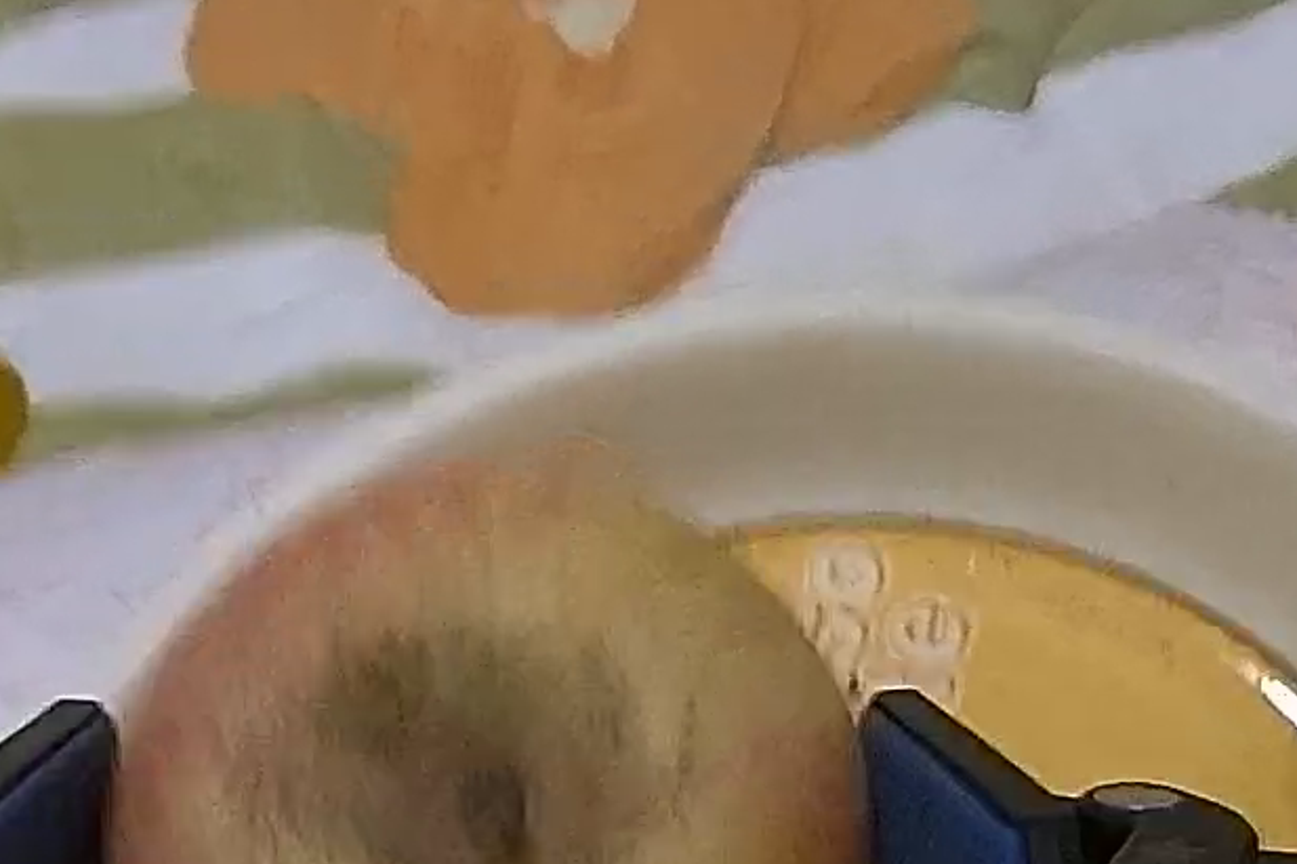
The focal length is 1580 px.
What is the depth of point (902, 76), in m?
0.529
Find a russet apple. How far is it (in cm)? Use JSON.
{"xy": [484, 833], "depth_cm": 11.9}
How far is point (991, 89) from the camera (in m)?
0.525
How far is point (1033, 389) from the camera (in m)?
0.193
